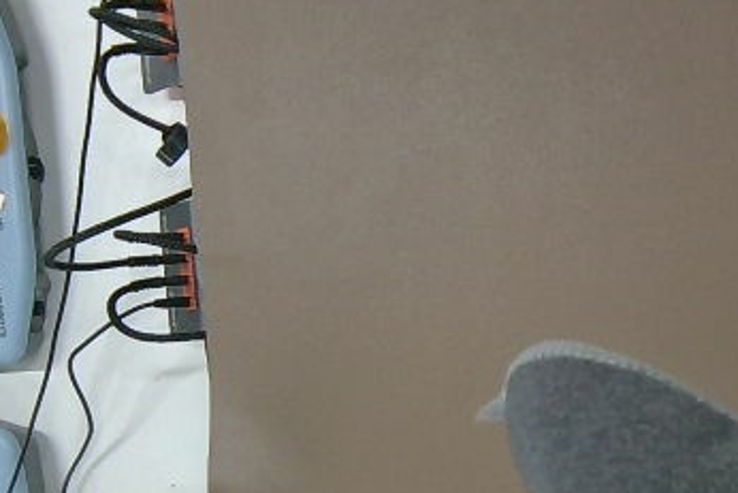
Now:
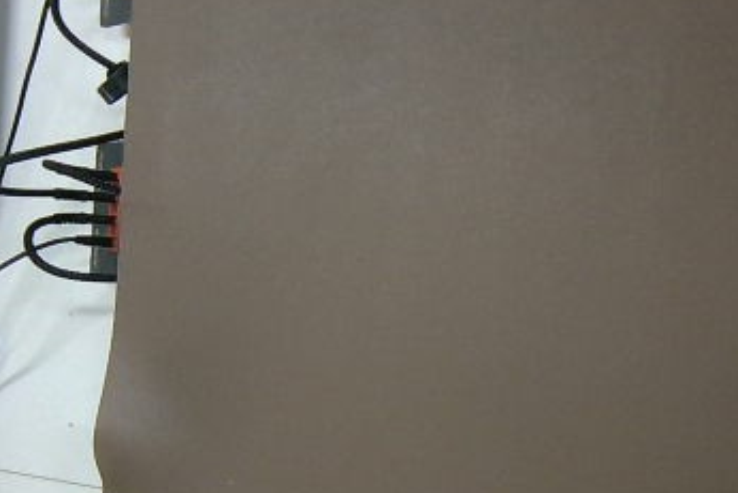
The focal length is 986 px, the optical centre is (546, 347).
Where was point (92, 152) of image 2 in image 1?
[156, 217]
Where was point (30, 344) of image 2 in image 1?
[122, 414]
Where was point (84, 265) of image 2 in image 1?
[165, 327]
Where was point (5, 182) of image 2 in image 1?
[79, 259]
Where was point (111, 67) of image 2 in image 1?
[166, 130]
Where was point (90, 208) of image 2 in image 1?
[162, 271]
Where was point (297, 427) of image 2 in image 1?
[407, 451]
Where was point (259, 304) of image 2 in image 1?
[350, 336]
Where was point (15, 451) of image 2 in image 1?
out of view
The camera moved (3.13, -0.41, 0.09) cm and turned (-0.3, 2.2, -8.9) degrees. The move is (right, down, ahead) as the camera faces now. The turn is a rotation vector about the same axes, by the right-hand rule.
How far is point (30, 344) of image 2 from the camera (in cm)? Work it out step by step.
Match in image 1: (122, 414)
Lens distortion: small
With the camera's turn undone = (122, 414) rotated by (0.3, -2.2, 8.9) degrees = (72, 339)
Shift in x = 72 - 30 = 42 px
Pixels from centre = 72 - 546 = -474 px
Depth = (focal length * move right - pixels from centre * move ahead) / shift = (986 * 3.13 - (-474) * 0.09) / 42 = (3086.18 - (-42.66)) / 42 = 3128.84 / 42 = 74.5 cm
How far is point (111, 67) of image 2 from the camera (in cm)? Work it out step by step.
Match in image 1: (166, 130)
Lens distortion: small
With the camera's turn undone = (166, 130) rotated by (0.3, -2.2, 8.9) degrees = (161, 61)
Shift in x = 161 - 111 = 50 px
Pixels from centre = 161 - 546 = -385 px
Depth = (focal length * move right - pixels from centre * move ahead) / shift = (986 * 3.13 - (-385) * 0.09) / 50 = (3086.18 - (-34.65)) / 50 = 3120.83 / 50 = 62.4 cm
